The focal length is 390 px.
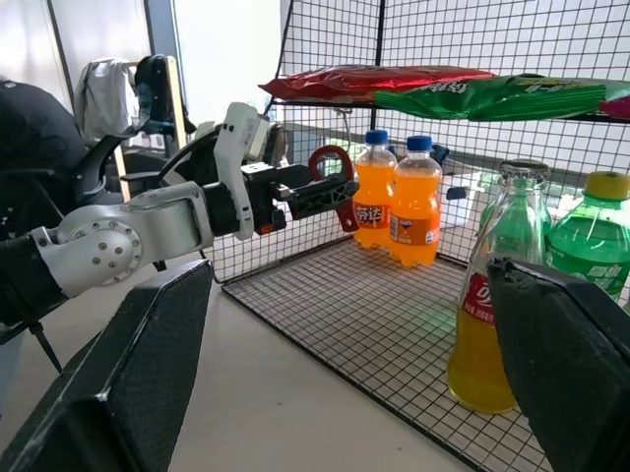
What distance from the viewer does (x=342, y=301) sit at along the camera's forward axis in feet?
1.380

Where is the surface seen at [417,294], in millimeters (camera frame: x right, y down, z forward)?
(119, 65, 430)

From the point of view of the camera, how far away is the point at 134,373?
6.1 centimetres

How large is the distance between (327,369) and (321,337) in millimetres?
40

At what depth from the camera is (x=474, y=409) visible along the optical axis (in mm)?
286

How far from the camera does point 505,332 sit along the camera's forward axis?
89 mm

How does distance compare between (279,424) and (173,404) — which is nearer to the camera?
(173,404)

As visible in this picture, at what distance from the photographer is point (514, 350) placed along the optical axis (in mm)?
85

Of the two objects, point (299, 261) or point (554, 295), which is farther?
point (299, 261)

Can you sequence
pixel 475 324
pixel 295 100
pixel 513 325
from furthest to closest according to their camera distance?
pixel 295 100 → pixel 475 324 → pixel 513 325

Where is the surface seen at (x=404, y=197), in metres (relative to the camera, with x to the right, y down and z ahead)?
(0.113, -0.047, 0.467)

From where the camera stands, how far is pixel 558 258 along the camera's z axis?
1.009 ft

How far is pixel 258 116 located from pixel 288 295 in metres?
0.200

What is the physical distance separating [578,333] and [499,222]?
0.672 feet

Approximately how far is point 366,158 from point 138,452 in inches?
18.76

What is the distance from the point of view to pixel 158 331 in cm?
7.0

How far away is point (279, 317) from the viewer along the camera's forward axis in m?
0.395

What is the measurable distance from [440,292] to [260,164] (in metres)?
0.243

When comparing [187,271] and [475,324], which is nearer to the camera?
[187,271]

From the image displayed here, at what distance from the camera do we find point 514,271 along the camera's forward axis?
0.291ft

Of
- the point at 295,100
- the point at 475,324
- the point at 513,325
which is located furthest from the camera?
the point at 295,100

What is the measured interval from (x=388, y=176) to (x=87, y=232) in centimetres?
35.1

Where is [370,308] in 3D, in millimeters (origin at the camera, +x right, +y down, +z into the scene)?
(63, 75, 406)
